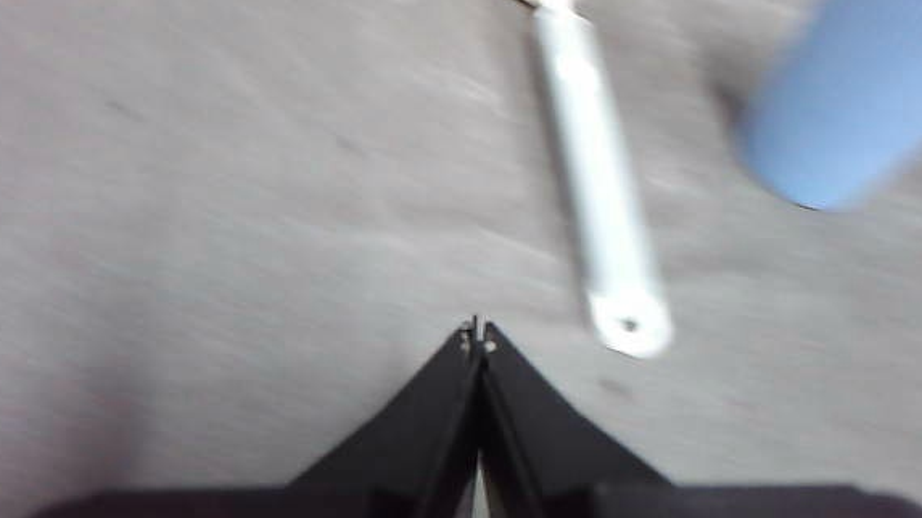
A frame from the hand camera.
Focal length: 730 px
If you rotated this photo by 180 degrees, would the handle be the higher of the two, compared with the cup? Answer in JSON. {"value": "yes"}
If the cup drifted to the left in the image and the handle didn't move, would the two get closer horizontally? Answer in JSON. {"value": "yes"}
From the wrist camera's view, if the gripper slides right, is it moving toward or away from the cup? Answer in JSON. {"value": "toward"}
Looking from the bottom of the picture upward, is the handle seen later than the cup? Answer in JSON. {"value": "no"}
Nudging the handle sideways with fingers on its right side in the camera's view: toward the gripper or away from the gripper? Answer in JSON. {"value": "toward the gripper"}
